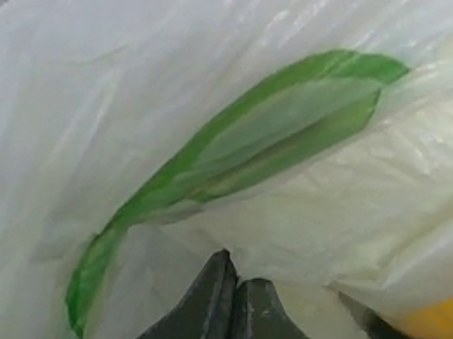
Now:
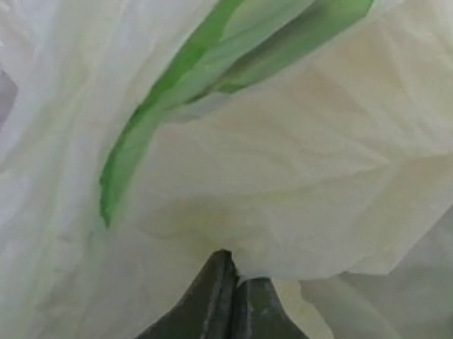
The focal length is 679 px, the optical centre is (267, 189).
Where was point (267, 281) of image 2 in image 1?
on the gripper
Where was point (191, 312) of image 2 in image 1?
on the gripper
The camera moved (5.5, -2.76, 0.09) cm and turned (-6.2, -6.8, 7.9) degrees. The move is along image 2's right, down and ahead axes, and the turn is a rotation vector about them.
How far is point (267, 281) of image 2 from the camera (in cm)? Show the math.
Same point in image 1: it moves with the camera, so can't triangulate
Depth ≈ 12.8 cm
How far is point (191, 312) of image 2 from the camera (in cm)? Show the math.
Same point in image 1: it moves with the camera, so can't triangulate
Depth ≈ 10.7 cm
